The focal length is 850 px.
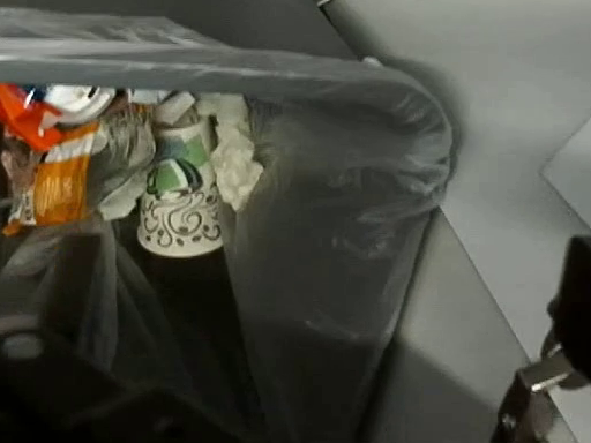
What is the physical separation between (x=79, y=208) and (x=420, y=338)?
291 mm

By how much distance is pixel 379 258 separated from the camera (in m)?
0.552

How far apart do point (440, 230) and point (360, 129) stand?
3.13 inches

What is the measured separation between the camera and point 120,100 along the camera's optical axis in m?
0.653

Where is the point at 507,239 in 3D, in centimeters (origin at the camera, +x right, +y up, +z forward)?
(11.0, -0.9, 47.0)

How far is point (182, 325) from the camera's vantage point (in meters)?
0.715

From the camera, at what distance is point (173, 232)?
71.4 centimetres

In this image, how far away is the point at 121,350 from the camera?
67.9cm

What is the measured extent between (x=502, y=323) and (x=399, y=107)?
0.130 meters

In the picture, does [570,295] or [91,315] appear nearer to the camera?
[91,315]

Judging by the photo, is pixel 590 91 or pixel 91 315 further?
pixel 590 91

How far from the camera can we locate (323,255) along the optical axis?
0.568 meters

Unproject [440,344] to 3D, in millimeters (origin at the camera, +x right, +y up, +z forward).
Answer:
(87, -75, 544)

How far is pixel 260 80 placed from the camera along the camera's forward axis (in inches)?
18.26

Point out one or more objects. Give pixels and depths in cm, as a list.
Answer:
- dark grey bin [109, 54]: 44.0 cm

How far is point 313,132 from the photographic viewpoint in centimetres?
58.2

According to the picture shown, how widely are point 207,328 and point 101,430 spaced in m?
0.630

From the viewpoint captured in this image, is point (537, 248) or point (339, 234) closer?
point (537, 248)
